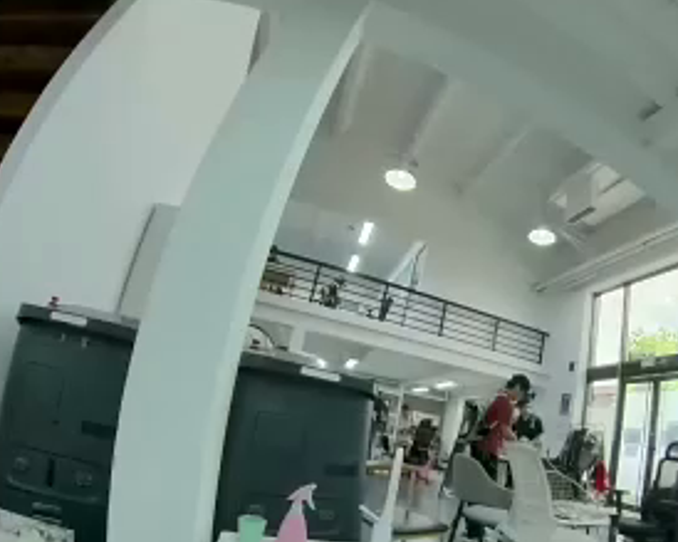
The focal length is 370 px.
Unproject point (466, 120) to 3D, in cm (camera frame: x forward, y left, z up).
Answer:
(584.4, -183.4, 246.5)

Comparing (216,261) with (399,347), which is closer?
(216,261)

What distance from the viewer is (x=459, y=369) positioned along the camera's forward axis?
21.506 feet

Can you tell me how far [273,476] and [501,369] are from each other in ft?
21.043

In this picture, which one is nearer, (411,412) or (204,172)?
(204,172)

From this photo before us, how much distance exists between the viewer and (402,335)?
20.919 feet

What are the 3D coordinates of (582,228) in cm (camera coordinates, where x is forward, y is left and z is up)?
(633.6, -448.2, 107.6)

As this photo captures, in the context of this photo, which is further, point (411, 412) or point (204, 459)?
point (411, 412)

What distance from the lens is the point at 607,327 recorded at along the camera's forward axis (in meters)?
5.816

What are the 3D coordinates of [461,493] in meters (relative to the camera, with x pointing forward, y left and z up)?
(1.843, -0.658, -1.290)

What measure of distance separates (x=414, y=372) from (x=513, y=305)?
2475 millimetres

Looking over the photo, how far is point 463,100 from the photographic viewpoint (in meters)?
5.561

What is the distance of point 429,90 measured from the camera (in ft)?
19.085

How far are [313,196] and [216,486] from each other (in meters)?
6.408

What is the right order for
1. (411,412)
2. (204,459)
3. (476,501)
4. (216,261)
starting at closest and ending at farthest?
(204,459)
(216,261)
(476,501)
(411,412)

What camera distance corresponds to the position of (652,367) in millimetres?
4439

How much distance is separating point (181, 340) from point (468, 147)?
20.817 feet

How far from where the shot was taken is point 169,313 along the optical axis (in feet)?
3.012

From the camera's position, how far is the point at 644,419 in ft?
13.859

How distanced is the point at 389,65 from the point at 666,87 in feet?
15.907

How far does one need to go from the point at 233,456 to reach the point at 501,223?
7481 mm

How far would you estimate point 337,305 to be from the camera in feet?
21.701

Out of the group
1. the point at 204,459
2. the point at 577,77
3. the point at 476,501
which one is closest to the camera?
the point at 204,459
